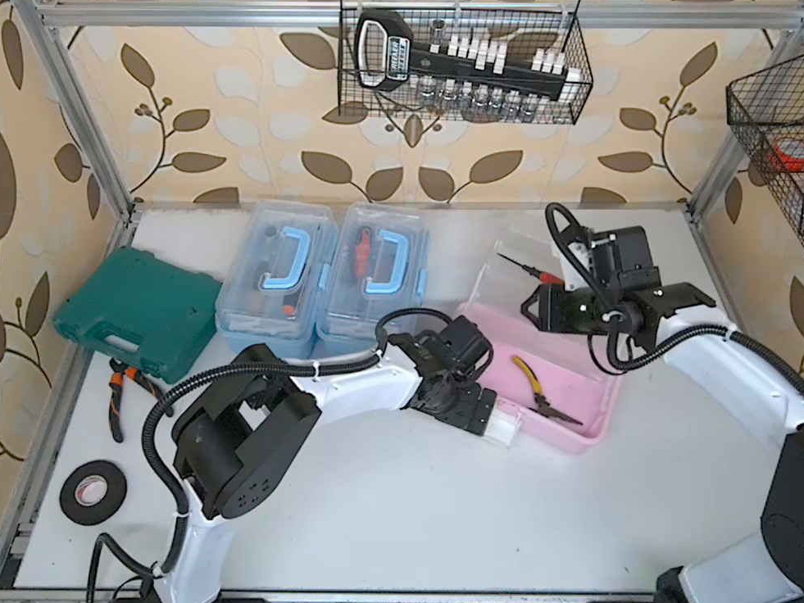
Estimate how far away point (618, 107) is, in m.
1.084
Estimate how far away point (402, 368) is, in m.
0.651
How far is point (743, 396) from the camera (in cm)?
52.4
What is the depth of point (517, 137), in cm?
113.6
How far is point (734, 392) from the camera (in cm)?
53.3
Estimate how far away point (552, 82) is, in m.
0.835
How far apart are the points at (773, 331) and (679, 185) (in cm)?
34.4
